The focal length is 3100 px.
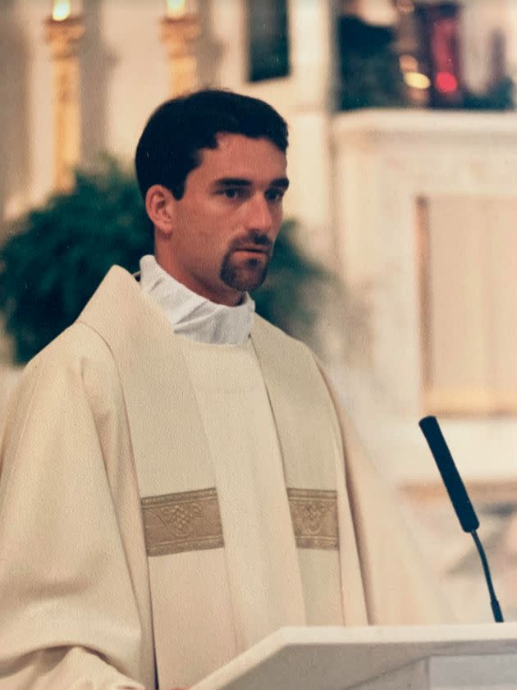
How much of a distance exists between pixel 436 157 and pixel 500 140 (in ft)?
2.61

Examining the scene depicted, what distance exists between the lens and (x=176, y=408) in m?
5.95

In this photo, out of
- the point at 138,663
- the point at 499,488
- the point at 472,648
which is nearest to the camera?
the point at 472,648

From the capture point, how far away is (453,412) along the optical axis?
1117 cm

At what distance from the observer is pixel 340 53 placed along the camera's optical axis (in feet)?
36.4

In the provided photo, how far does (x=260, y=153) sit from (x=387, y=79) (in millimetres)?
5406

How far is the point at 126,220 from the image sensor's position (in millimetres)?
9562

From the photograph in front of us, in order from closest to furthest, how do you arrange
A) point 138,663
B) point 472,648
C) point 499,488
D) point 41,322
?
point 472,648, point 138,663, point 41,322, point 499,488

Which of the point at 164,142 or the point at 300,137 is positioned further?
the point at 300,137

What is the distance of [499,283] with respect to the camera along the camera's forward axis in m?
11.2

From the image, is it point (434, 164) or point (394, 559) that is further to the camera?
point (434, 164)

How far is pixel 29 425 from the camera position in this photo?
548cm

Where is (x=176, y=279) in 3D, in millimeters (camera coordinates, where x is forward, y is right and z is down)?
(5992, -158, -127)

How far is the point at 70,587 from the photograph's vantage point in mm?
5184

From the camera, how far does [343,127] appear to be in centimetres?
1129

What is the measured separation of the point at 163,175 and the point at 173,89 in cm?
403

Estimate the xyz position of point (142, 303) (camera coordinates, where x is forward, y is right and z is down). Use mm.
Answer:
(5926, -222, -78)

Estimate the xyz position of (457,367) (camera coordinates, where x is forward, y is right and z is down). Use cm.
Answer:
(1130, 73, 8)

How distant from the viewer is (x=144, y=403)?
580 cm

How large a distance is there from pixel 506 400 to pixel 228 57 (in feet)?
5.54

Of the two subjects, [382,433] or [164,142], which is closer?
[164,142]

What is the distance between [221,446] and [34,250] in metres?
3.45

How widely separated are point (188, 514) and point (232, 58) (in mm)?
4609
